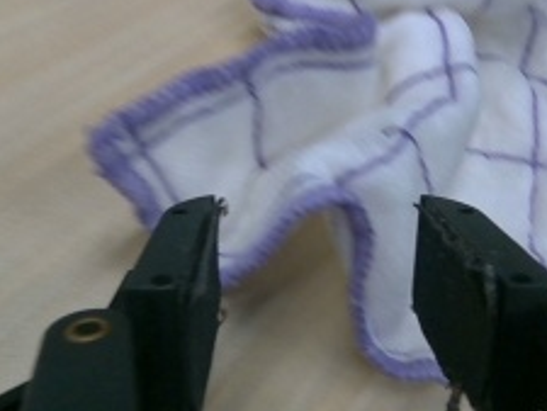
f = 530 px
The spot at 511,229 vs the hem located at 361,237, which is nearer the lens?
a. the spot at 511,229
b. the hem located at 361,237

b.

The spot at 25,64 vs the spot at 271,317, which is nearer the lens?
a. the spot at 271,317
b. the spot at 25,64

a.

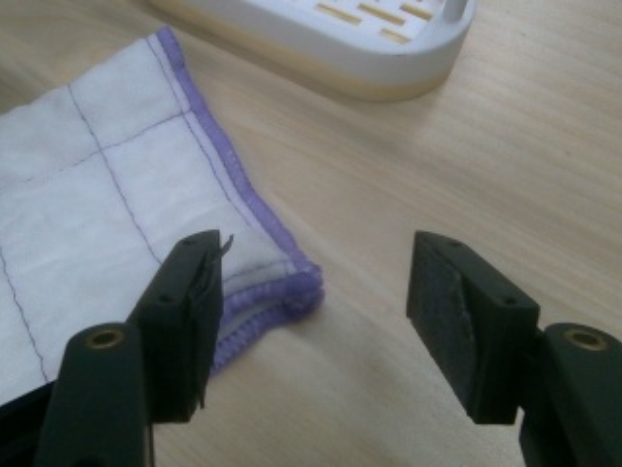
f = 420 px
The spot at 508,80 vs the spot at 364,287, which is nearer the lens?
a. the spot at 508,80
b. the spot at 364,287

b.

